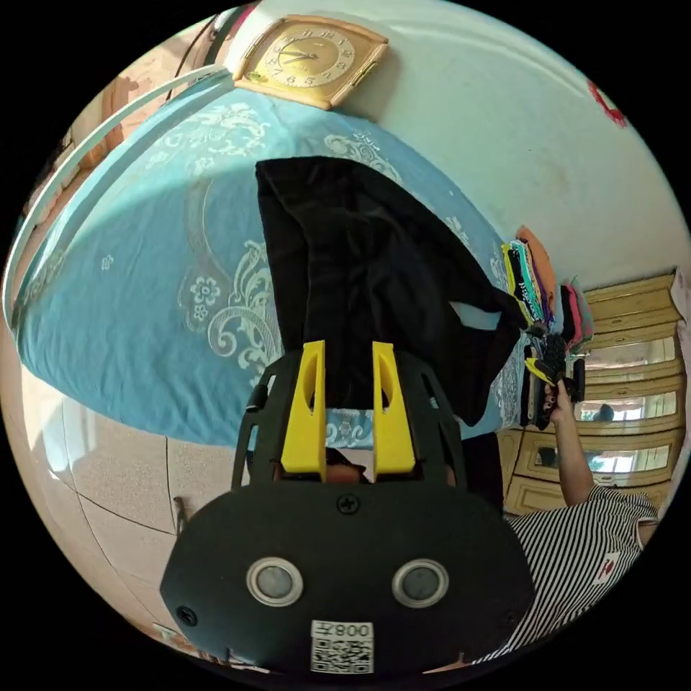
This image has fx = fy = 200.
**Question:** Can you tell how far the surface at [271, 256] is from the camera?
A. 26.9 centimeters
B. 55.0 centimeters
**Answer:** A.

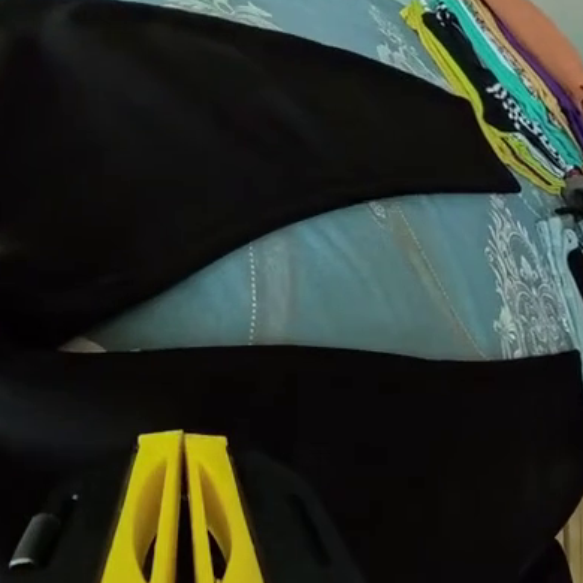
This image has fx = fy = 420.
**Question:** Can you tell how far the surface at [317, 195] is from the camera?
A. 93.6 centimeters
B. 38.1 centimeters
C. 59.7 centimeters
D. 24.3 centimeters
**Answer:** B.

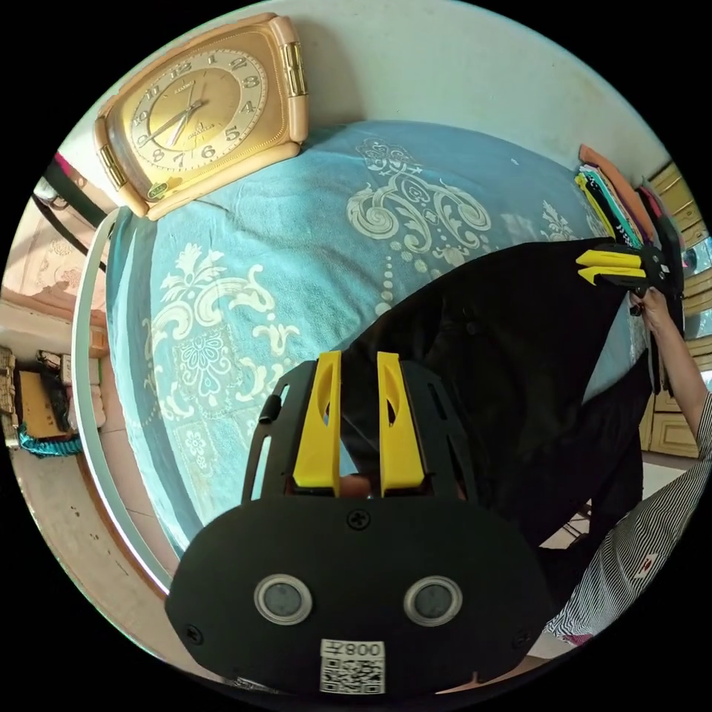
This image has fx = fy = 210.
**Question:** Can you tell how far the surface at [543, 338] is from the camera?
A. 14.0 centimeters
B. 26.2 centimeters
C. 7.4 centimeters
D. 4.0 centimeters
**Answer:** B.

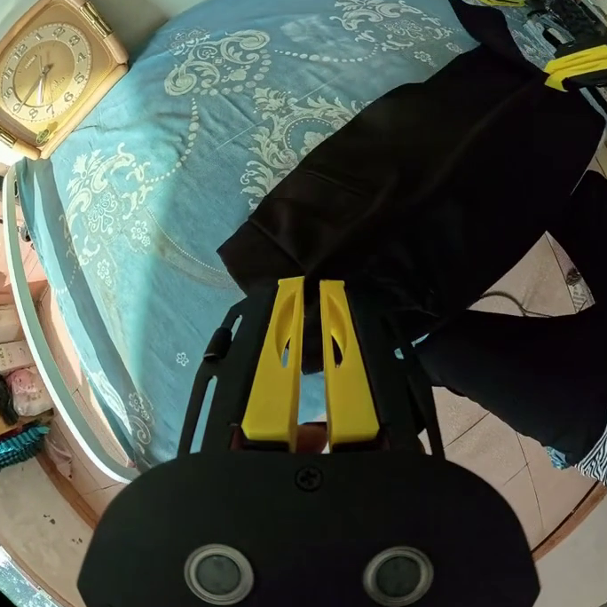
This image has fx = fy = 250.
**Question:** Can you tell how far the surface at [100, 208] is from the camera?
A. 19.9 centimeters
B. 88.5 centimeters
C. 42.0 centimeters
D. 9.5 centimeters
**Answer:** C.

